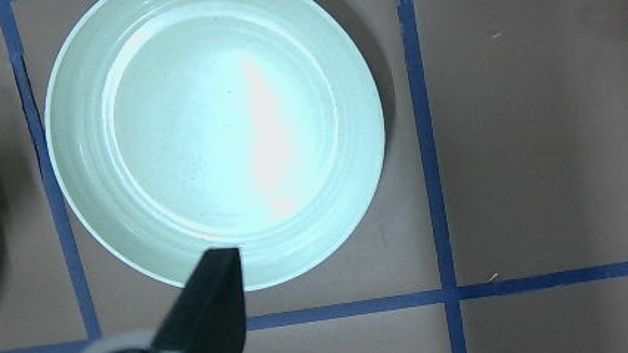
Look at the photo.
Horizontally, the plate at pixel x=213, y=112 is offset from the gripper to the left.
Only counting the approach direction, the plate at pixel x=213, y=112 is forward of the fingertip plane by 25.8 cm.
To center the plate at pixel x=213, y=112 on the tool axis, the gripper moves 13.1 cm to the left and 2.8 cm down.
